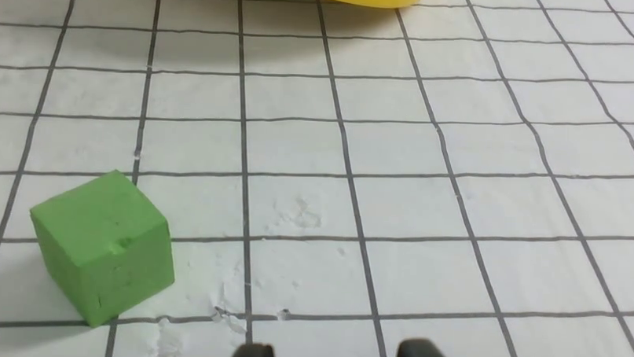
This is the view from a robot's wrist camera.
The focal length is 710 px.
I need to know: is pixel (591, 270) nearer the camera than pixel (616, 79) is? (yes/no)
Yes
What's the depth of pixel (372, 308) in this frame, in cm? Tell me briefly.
Somewhere near 26.5 centimetres.
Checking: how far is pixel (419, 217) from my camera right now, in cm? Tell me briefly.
30.4 centimetres from the camera.
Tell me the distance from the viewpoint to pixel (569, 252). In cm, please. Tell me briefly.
29.5 centimetres or so.
